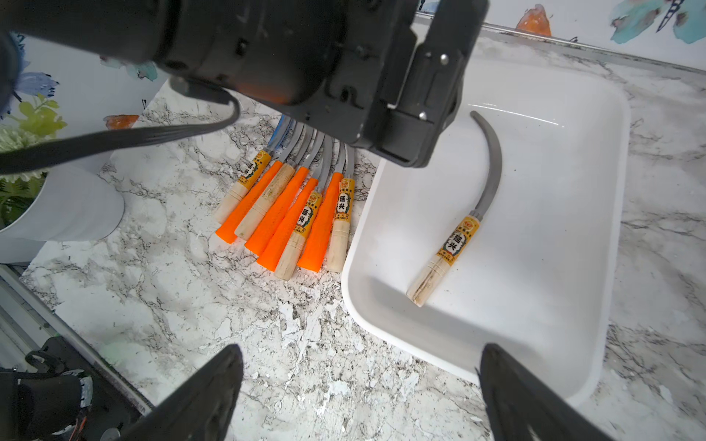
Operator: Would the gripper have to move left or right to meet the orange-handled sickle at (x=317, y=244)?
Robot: Left, I think.
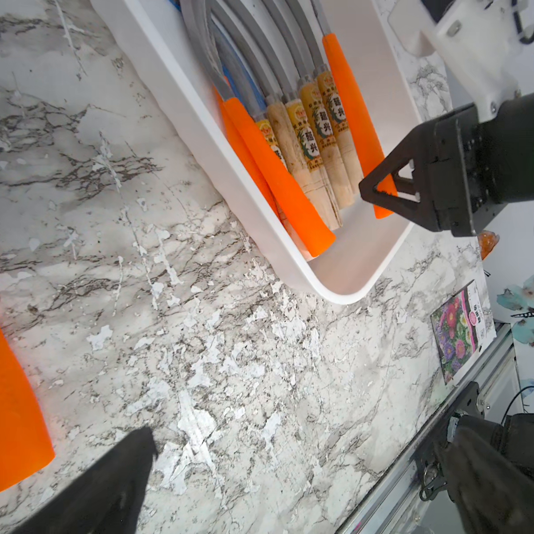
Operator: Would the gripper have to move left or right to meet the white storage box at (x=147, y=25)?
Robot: Left, I think.
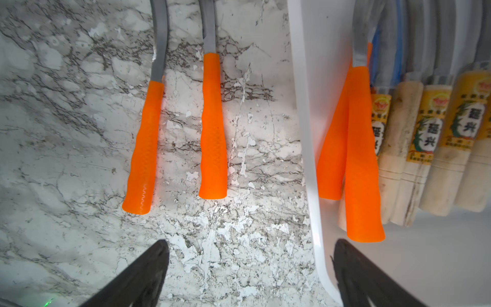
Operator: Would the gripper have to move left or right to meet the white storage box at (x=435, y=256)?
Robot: Right, I think.
